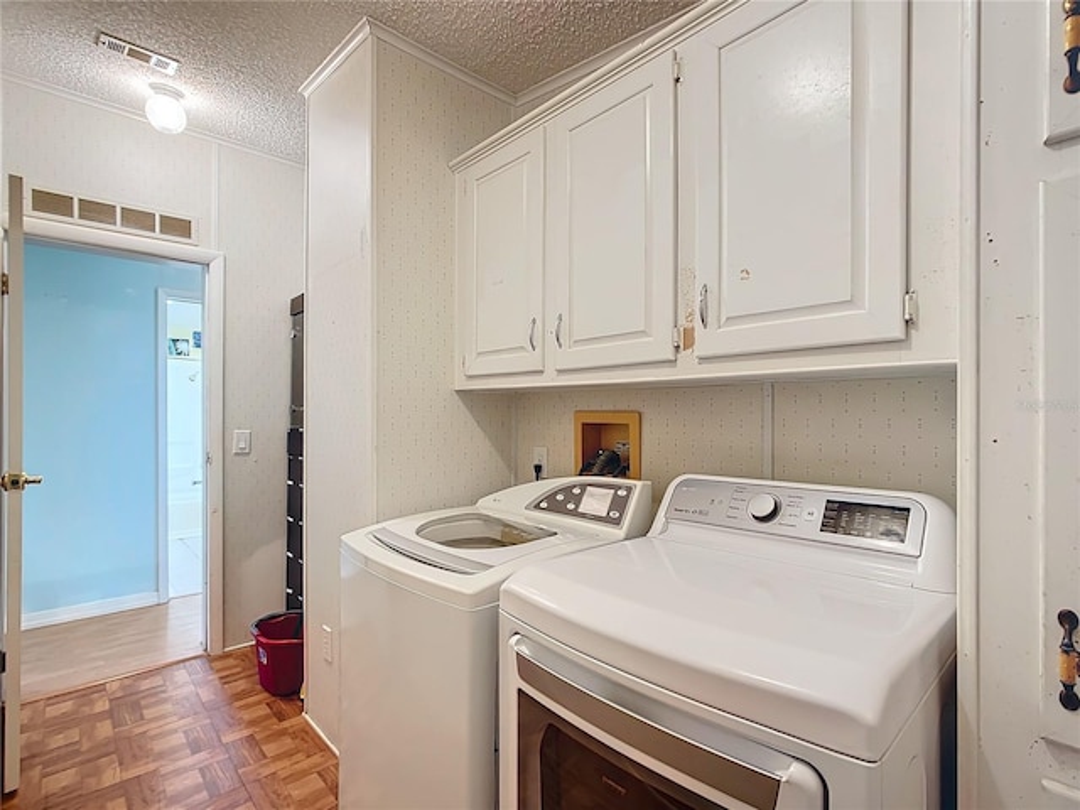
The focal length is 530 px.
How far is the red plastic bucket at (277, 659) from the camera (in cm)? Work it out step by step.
Edge pixels: (277, 612), (280, 697)
Real span ≈ 37.6 cm
Apparent span = √((280 - 277)² + (697 - 612)²) = 85 px
Depth = focal length · real span / apparent span = 530 · 37.6 / 85 = 234.4 cm
